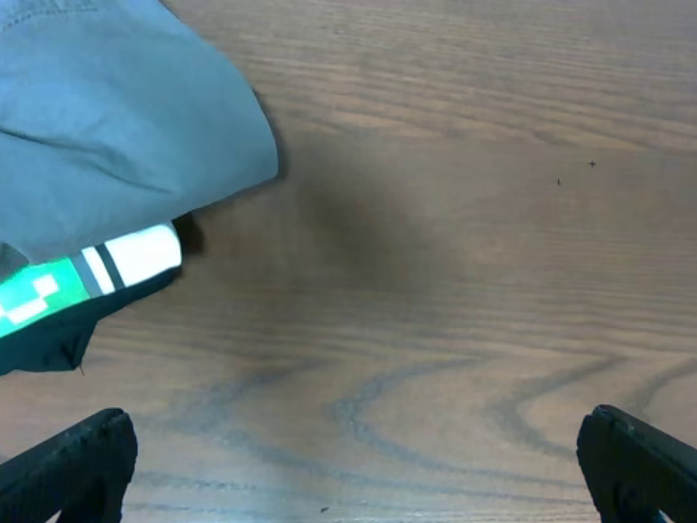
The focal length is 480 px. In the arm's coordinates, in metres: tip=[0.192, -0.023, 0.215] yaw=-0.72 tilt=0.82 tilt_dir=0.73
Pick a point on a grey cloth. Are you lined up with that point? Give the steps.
Grey cloth: at (78, 123)
Where the gripper would land if it went straight down: (311, 436)
Error right in the image: about -0.127 m
Error up in the image: about 0.144 m
Image right, in the arm's axes = (cos(yaw), sin(yaw)) = (cos(-0.72), sin(-0.72)) = (0.752, -0.659)
Image up, in the arm's axes = (-sin(yaw), cos(yaw)) = (0.659, 0.752)
Move = error right * image right + error up * image up = -0.127 * (0.752, -0.659) + 0.144 * (0.659, 0.752) = (-0.001, 0.192) m
New position = tip + move = (0.192, -0.023) + (-0.001, 0.192) = (0.191, 0.169) m
Distance to move = sqrt((-0.001)^2 + 0.192^2) = 0.192 m
Lined up (within 0.02 m)? 0.192 >= 0.02, so no
